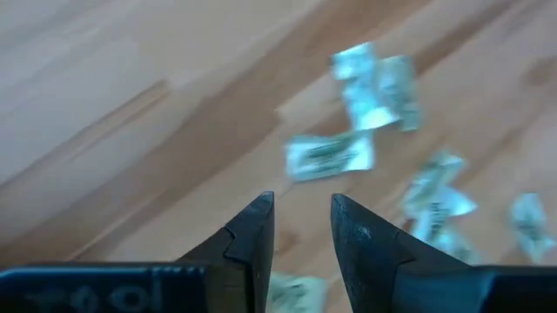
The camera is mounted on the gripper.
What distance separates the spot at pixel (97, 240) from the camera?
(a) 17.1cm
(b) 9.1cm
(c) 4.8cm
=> (a) 17.1cm
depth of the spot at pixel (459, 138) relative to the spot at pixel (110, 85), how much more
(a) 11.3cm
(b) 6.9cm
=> (b) 6.9cm
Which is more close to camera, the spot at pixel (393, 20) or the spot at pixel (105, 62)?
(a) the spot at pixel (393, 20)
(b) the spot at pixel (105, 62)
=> (b) the spot at pixel (105, 62)
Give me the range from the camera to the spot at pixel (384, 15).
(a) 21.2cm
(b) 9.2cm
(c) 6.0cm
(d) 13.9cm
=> (a) 21.2cm
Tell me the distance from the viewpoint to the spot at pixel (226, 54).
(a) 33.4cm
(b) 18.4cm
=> (b) 18.4cm
